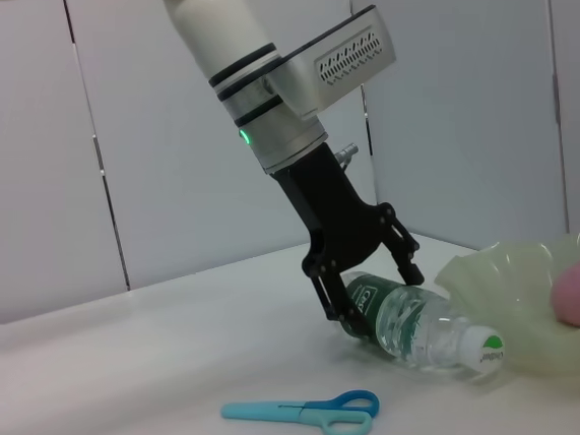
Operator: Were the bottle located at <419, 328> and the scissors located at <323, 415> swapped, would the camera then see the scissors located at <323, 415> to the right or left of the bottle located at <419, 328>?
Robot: right
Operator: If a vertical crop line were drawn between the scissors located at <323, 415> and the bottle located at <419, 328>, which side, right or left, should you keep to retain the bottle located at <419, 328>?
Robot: right
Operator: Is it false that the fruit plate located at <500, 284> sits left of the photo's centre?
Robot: yes
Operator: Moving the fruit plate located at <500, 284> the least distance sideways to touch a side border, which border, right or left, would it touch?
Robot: right
